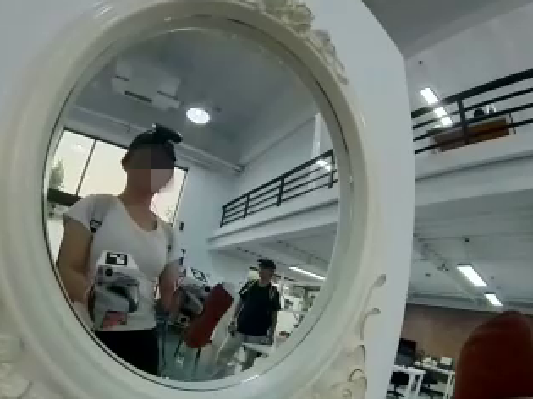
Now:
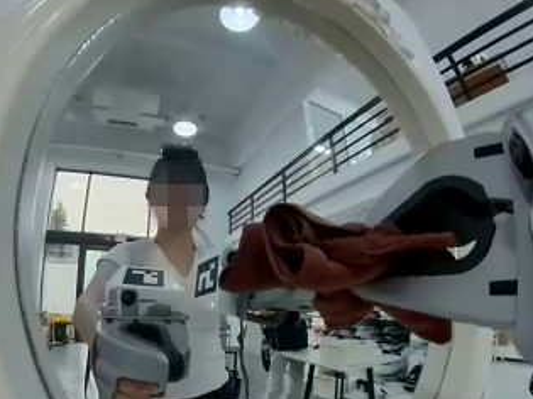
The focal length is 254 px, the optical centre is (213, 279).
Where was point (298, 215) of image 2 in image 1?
moved
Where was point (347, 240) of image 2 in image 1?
moved
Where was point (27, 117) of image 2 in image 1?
[70, 86]
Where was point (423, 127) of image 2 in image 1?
[345, 136]
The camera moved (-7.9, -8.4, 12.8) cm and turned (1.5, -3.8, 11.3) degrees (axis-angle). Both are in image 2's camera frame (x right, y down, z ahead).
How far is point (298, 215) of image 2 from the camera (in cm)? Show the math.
Same point in image 1: it moved, so can't triangulate
Estimated depth ≈ 12.9 cm
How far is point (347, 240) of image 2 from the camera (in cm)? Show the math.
Same point in image 1: it moved, so can't triangulate
Estimated depth ≈ 11.6 cm
